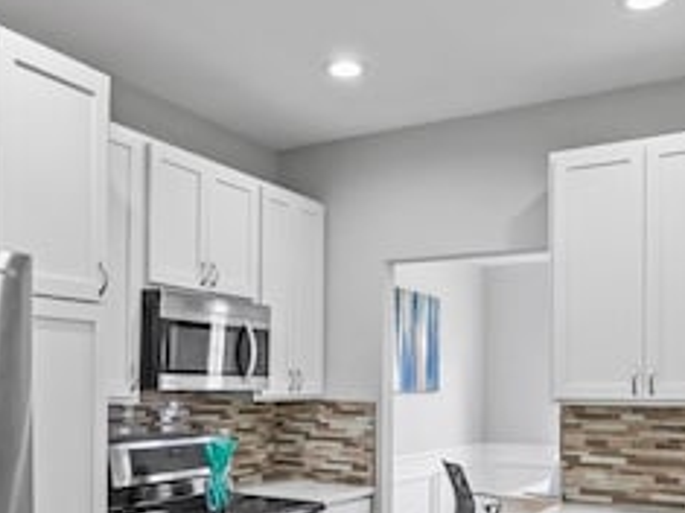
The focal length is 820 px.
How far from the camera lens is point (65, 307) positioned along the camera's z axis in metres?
2.48

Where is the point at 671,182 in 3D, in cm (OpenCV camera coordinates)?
(125, -26, 321)

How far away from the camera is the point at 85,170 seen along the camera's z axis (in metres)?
2.65

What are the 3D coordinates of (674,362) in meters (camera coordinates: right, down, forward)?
(1.27, 0.42, 3.11)

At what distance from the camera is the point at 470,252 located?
3994 mm

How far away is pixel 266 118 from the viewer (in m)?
4.10

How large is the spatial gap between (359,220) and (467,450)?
11.8 feet

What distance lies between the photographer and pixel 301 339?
412 cm

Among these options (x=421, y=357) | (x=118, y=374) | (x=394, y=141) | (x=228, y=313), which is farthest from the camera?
(x=421, y=357)

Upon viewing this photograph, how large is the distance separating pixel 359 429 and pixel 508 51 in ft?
6.33

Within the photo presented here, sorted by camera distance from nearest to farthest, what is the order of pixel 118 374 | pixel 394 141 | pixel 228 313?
pixel 118 374, pixel 228 313, pixel 394 141

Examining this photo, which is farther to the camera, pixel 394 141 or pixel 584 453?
pixel 394 141

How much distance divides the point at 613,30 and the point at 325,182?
1769 mm

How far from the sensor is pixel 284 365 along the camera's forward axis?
3984mm

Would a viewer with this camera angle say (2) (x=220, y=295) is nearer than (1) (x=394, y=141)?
Yes

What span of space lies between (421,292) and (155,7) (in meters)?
3.85

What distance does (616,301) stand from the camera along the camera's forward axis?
3268 mm

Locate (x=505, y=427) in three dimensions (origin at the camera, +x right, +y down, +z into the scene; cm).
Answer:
(152, 162, 747)

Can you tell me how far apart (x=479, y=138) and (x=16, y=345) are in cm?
256

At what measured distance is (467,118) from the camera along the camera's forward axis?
161 inches

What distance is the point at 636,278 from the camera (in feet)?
10.6

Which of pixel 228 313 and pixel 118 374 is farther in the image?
pixel 228 313

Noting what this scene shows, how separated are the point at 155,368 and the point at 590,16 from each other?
1995 millimetres
